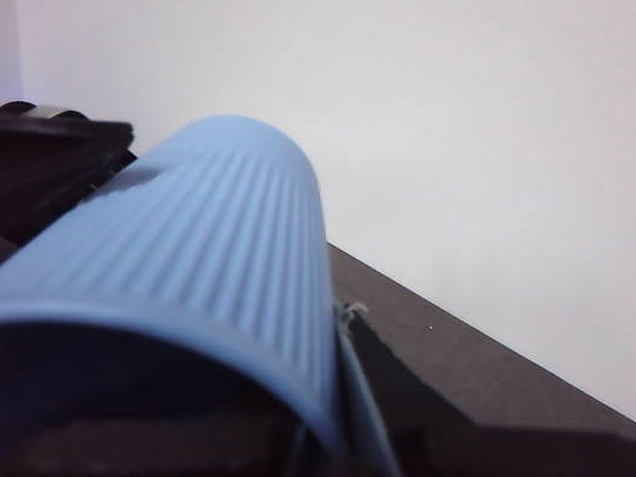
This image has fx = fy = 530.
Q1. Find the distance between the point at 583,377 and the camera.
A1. 30.9 inches.

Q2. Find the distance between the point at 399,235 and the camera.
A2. 34.4 inches.

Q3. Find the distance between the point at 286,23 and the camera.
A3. 32.7 inches.

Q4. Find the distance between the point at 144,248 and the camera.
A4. 3.6 inches.

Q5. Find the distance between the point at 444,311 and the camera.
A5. 33.8 inches.

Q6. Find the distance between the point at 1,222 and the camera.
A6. 4.8 inches.

